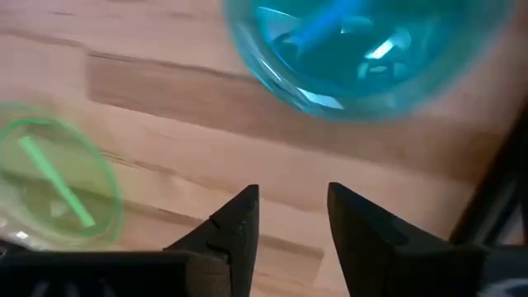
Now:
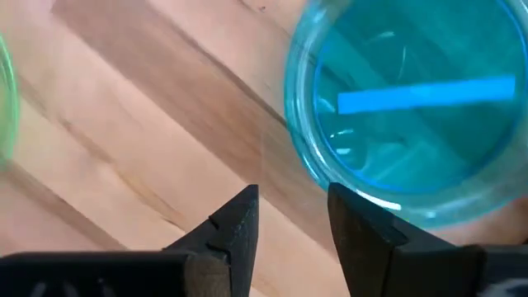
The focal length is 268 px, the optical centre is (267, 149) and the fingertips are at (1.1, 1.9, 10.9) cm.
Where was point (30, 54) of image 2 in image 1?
[95, 131]
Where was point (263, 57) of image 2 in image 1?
[218, 43]
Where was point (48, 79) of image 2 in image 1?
[112, 141]
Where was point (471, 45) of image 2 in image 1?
out of view
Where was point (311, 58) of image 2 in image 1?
[249, 21]
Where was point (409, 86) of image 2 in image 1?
out of view
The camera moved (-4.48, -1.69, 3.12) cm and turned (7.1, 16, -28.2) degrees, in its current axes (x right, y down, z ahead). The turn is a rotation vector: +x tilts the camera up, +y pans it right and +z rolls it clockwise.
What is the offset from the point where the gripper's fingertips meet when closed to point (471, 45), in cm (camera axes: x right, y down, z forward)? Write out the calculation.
Match in image 1: out of view, so can't triangulate
Depth by eye ≈ 14.6 cm
Right of the camera = (x − centre x) × depth ÷ focal length = (471 − 267) × 14.6 ÷ 268 = 11.1 cm
Down from the camera = (y − centre y) × depth ÷ focal length = (45 − 149) × 14.6 ÷ 268 = -5.7 cm
Offset = (right, down, depth) − fingertips = (11.1, -5.7, 14.6) − (1.1, 1.9, 10.9) = (10.0, -7.6, 3.7) cm
Between the fingers? no
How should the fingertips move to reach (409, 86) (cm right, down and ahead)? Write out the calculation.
Match in image 1: out of view, so can't triangulate
Depth by eye ≈ 15.0 cm
Right of the camera = (x − centre x) × depth ÷ focal length = (409 − 267) × 15.0 ÷ 268 = 7.9 cm
Down from the camera = (y − centre y) × depth ÷ focal length = (86 − 149) × 15.0 ÷ 268 = -3.5 cm
Offset = (right, down, depth) − fingertips = (7.9, -3.5, 15.0) − (1.1, 1.9, 10.9) = (6.8, -5.4, 4.1) cm
Between the fingers? no
